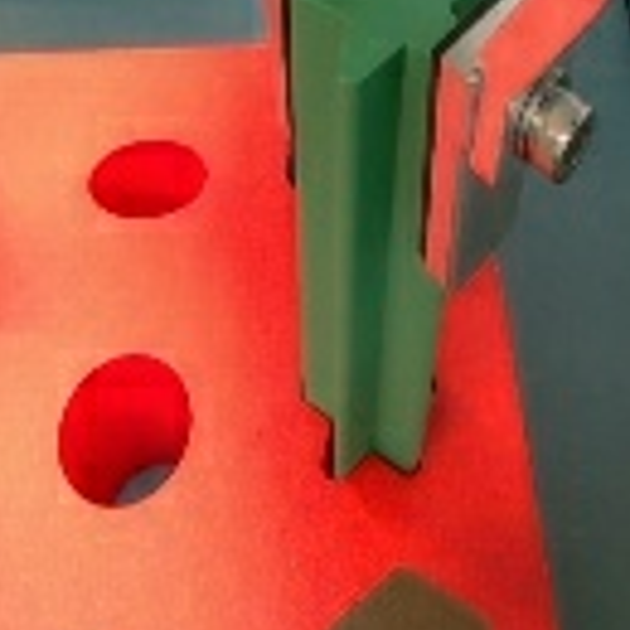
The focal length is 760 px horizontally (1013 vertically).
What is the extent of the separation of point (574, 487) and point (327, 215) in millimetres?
145

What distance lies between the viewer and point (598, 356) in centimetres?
27.5

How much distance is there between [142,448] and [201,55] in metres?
0.109

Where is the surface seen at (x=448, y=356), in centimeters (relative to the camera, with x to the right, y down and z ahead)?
(3.9, 0.9, 21.7)

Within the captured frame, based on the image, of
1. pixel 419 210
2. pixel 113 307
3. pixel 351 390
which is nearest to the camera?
pixel 419 210

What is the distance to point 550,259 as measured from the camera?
296 mm

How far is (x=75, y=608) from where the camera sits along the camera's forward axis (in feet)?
0.613

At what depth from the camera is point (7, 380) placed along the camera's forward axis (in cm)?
21.6

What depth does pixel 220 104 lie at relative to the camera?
0.868 feet

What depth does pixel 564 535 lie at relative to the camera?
0.245 metres

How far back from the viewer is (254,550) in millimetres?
193

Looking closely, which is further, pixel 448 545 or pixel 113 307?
pixel 113 307

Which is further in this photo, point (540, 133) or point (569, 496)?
point (569, 496)

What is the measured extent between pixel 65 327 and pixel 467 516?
122 millimetres

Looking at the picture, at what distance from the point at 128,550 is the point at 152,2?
9.11 inches

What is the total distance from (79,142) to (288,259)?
0.081 metres

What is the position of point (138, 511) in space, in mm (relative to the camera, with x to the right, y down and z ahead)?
(-45, 38, 198)

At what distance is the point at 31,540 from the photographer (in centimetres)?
19.5

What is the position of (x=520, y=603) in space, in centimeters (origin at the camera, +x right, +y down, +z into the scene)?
(5.1, 5.4, 18.6)

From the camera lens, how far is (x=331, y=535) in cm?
19.4

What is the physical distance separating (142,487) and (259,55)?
122 mm

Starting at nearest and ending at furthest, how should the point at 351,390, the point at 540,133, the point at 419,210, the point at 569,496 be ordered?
the point at 540,133 < the point at 419,210 < the point at 351,390 < the point at 569,496

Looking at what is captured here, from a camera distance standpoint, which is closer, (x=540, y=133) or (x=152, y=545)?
(x=540, y=133)
